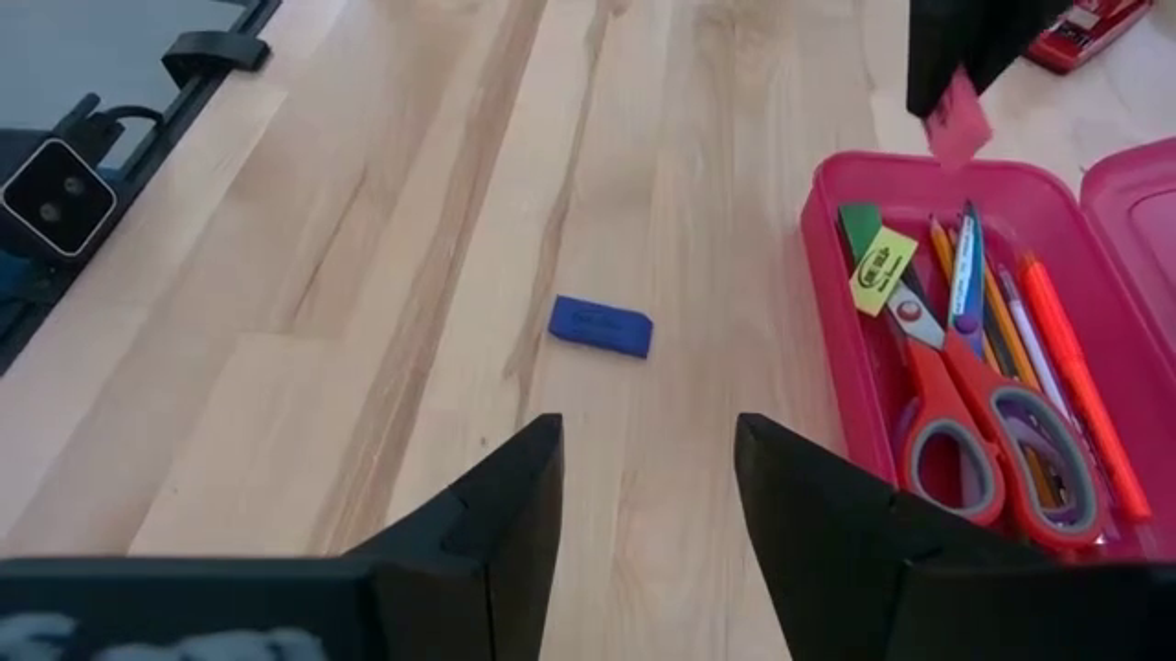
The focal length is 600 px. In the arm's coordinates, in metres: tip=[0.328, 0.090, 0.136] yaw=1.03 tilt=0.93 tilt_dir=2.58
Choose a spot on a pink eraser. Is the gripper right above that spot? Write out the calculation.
Pink eraser: pixel (958, 127)
Where the gripper would land: (607, 586)
Offset right in the picture: about 0.121 m
Offset up in the picture: about 0.135 m
Picture right, in the arm's axes = (cos(yaw), sin(yaw)) = (cos(1.03), sin(1.03)) = (0.515, 0.857)
Picture up, in the arm's axes = (-sin(yaw), cos(yaw)) = (-0.857, 0.515)
Move = offset right * picture right + offset up * picture up = 0.121 * (0.515, 0.857) + 0.135 * (-0.857, 0.515) = (-0.053, 0.173) m
New position = tip + move = (0.328, 0.090) + (-0.053, 0.173) = (0.275, 0.263) m
Length of the move = sqrt((-0.053)^2 + 0.173^2) = 0.181 m
Lined up (within 0.02 m)? 0.181 >= 0.02, so no
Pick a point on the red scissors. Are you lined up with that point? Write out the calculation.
Red scissors: pixel (978, 410)
Where the gripper would land: (607, 586)
Offset right in the picture: about 0.160 m
Offset up in the picture: about 0.068 m
Picture right, in the arm's axes = (cos(yaw), sin(yaw)) = (cos(1.03), sin(1.03)) = (0.515, 0.857)
Picture up, in the arm's axes = (-sin(yaw), cos(yaw)) = (-0.857, 0.515)
Move = offset right * picture right + offset up * picture up = 0.160 * (0.515, 0.857) + 0.068 * (-0.857, 0.515) = (0.024, 0.172) m
New position = tip + move = (0.328, 0.090) + (0.024, 0.172) = (0.352, 0.262) m
Length of the move = sqrt(0.024^2 + 0.172^2) = 0.174 m
Lined up (within 0.02 m)? 0.174 >= 0.02, so no
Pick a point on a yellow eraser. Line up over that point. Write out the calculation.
Yellow eraser: pixel (879, 268)
Where the gripper would land: (607, 586)
Offset right in the picture: about 0.137 m
Offset up in the picture: about 0.147 m
Picture right, in the arm's axes = (cos(yaw), sin(yaw)) = (cos(1.03), sin(1.03)) = (0.515, 0.857)
Picture up, in the arm's axes = (-sin(yaw), cos(yaw)) = (-0.857, 0.515)
Move = offset right * picture right + offset up * picture up = 0.137 * (0.515, 0.857) + 0.147 * (-0.857, 0.515) = (-0.055, 0.193) m
New position = tip + move = (0.328, 0.090) + (-0.055, 0.193) = (0.273, 0.283) m
Length of the move = sqrt((-0.055)^2 + 0.193^2) = 0.201 m
Lined up already (within 0.02 m)? 0.201 >= 0.02, so no
